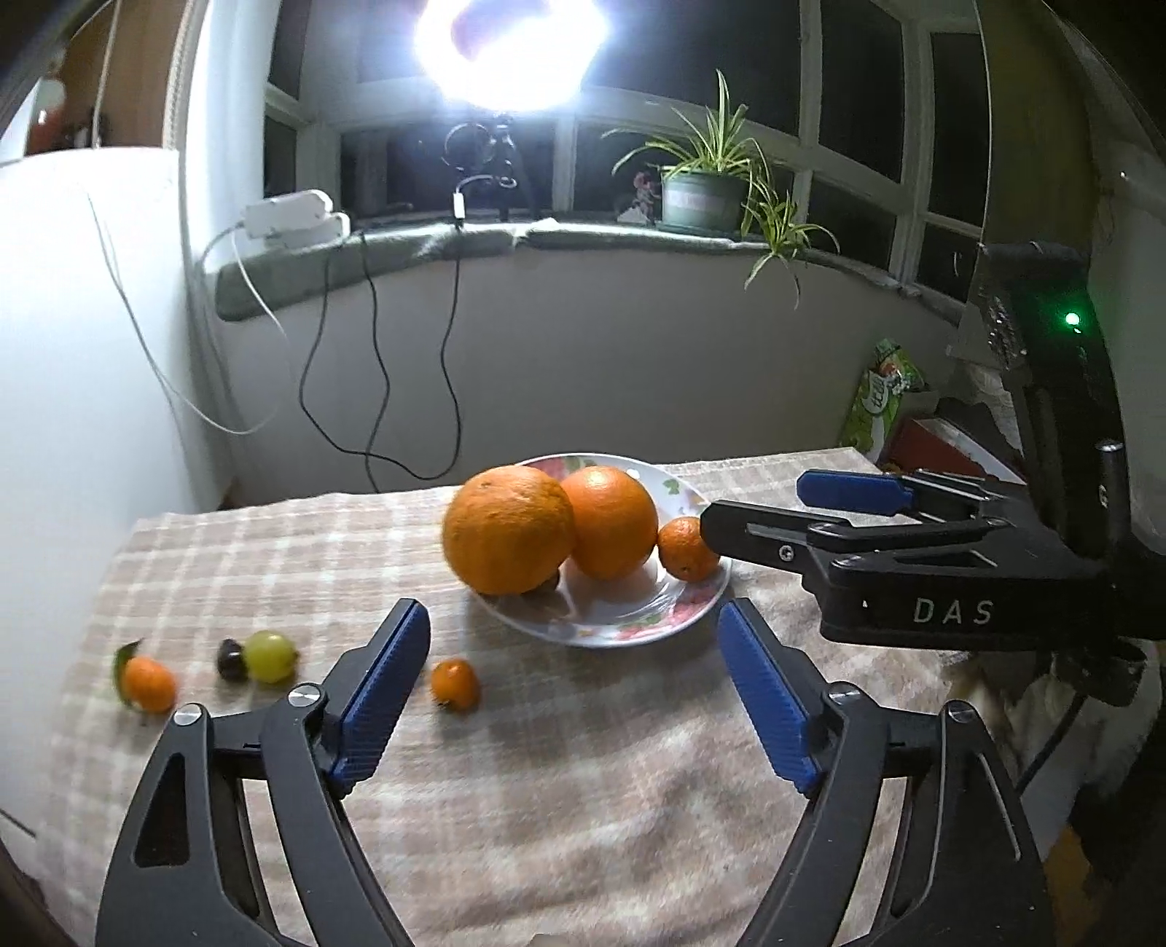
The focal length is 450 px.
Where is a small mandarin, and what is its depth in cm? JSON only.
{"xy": [686, 557], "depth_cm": 24.8}
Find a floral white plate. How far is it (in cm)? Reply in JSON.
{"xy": [642, 626], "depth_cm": 23.5}
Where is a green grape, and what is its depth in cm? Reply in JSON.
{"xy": [269, 655], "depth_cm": 19.6}
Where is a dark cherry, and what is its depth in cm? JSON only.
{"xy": [230, 660], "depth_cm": 19.2}
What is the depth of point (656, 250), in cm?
56.0
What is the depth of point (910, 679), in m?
0.213
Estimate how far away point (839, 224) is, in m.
1.332
